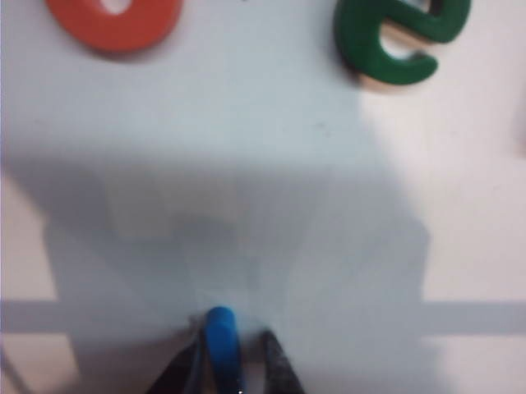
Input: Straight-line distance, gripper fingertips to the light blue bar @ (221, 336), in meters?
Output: 0.016
